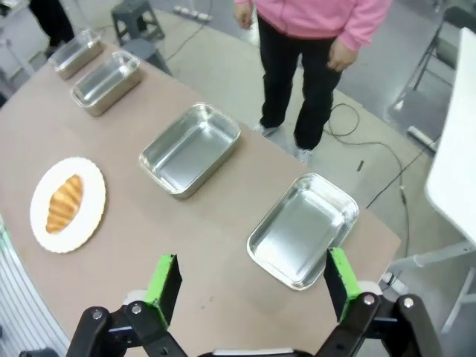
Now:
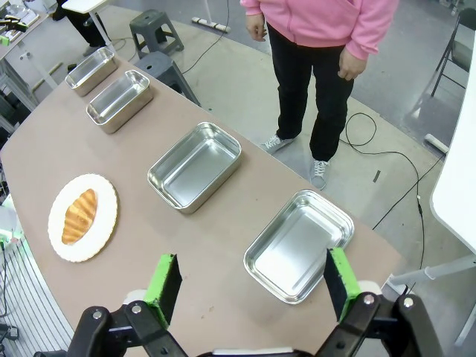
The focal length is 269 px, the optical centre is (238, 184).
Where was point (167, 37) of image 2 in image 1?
[149, 25]
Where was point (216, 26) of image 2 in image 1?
[198, 15]
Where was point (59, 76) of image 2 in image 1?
[38, 63]
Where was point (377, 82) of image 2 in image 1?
[360, 74]
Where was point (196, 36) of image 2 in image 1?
[178, 25]
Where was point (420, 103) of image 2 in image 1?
[403, 95]
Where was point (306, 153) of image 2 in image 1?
[290, 142]
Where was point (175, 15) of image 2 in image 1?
[157, 4]
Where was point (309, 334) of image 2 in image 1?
[315, 323]
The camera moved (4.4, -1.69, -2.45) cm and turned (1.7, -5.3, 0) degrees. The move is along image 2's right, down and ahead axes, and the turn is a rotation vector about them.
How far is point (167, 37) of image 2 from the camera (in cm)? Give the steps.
In image 1: (149, 25)
Lens distortion: too large to triangulate
Depth by eye ≈ 232.5 cm
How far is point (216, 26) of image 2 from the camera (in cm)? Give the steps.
In image 1: (198, 15)
Lens distortion: too large to triangulate
Depth by eye ≈ 228.6 cm
